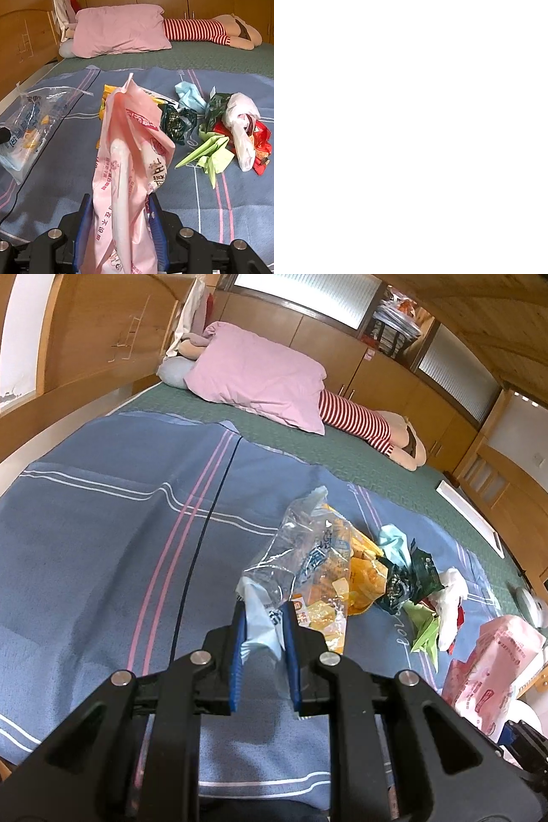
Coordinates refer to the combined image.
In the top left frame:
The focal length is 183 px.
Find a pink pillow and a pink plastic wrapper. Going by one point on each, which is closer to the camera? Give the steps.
Pink pillow: pixel (121, 31), depth ≈ 76.0 cm
Pink plastic wrapper: pixel (127, 173), depth ≈ 10.0 cm
Compare the depths: 10.0 < 76.0
Closer: pink plastic wrapper
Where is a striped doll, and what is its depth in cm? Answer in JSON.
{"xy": [198, 29], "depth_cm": 82.0}
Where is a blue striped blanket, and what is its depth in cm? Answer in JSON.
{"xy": [272, 197], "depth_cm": 19.6}
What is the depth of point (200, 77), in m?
0.487
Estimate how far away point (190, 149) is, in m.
0.294
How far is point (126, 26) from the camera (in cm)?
76.6
